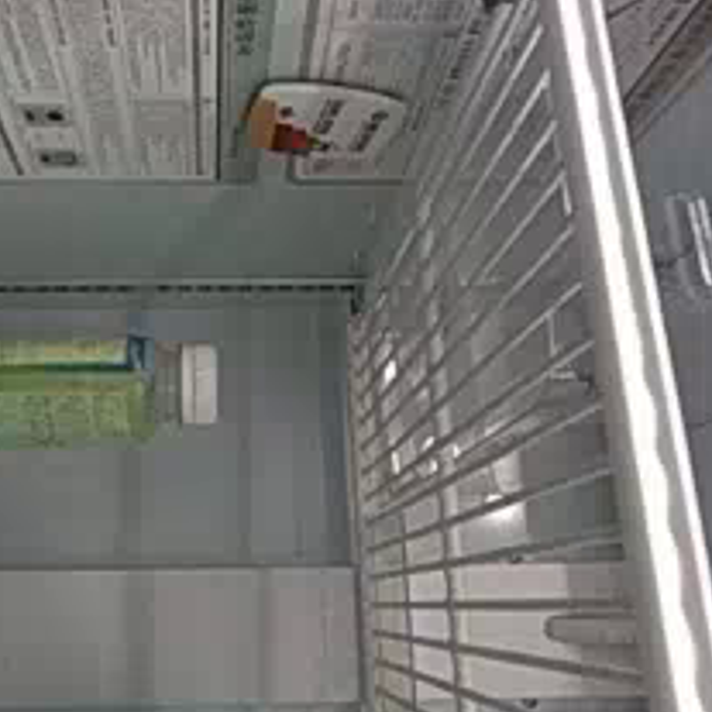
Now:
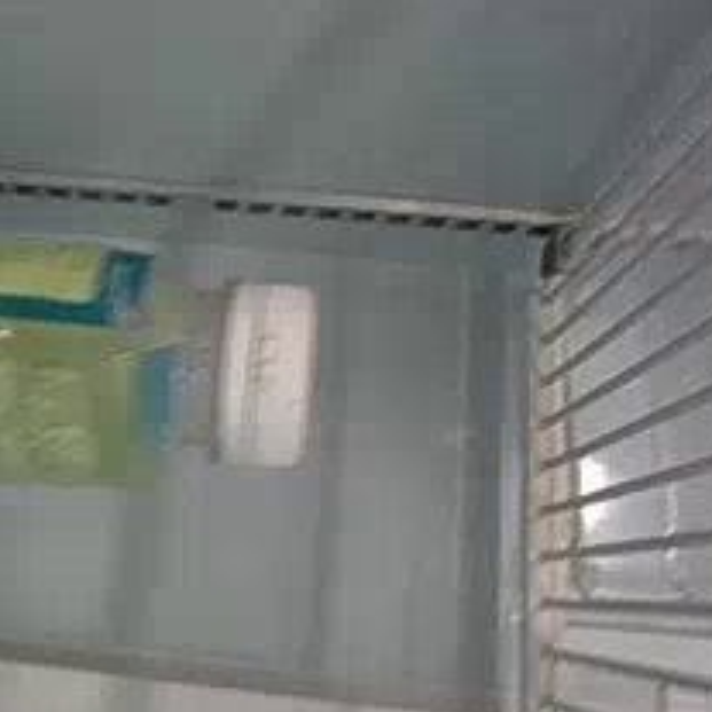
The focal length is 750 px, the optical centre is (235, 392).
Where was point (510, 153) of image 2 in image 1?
[318, 252]
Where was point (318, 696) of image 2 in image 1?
[247, 568]
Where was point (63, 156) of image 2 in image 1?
[66, 270]
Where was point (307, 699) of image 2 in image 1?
[241, 569]
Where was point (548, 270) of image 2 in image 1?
[354, 310]
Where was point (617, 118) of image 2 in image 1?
[366, 235]
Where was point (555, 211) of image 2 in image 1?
[354, 277]
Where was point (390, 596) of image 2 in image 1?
[284, 509]
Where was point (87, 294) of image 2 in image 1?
[122, 358]
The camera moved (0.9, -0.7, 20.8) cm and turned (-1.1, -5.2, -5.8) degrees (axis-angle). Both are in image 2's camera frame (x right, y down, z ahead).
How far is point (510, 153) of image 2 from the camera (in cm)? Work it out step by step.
Match in image 1: (318, 252)
Lens distortion: small
With the camera's turn undone = (318, 252) rotated by (1.1, 5.2, 5.8) degrees = (403, 248)
Shift in x = 403 - 510 = -107 px
Pixels from centre = 403 - 235 = 168 px
Depth = (focal length * move right - pixels from centre * move ahead) / shift = (750 * 0.9 - 168 * 20.8) / (-107) = (675 - 3494.4) / (-107) = -2819.4 / (-107) = 26.3 cm
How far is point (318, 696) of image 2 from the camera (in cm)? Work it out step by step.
Match in image 1: (247, 568)
Lens distortion: small
With the camera's turn undone = (247, 568) rotated by (1.1, 5.2, 5.8) degrees = (298, 557)
Shift in y = 557 - 696 = -139 px
Pixels from centre = 557 - 392 = 165 px
Depth = (focal length * move down - pixels from centre * move ahead) / shift = (750 * (-0.7) - 165 * 20.8) / (-139) = (-525 - 3432) / (-139) = -3957 / (-139) = 28.5 cm
